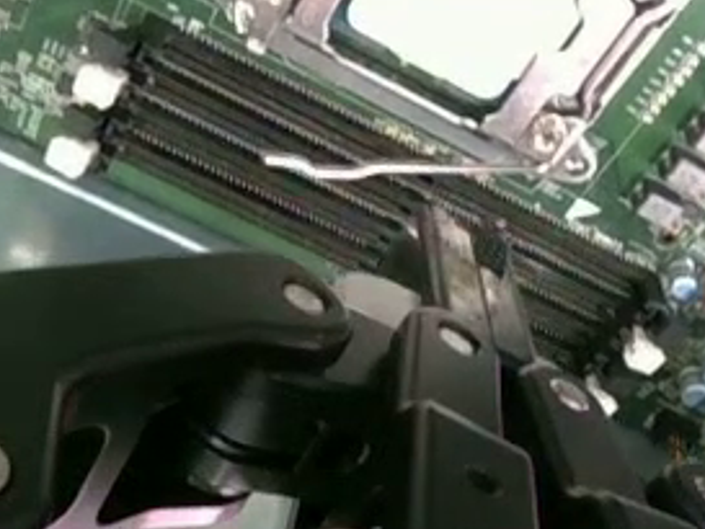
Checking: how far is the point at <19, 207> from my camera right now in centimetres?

It's 24.2 centimetres away.

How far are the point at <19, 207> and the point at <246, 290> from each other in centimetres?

Around 14.9 centimetres, point to point.

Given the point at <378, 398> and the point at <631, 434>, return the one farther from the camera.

That's the point at <631, 434>.

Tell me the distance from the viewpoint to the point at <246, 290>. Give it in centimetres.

11.0 centimetres.

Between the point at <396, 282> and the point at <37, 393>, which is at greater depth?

The point at <396, 282> sits farther back.

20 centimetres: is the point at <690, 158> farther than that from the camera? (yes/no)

yes

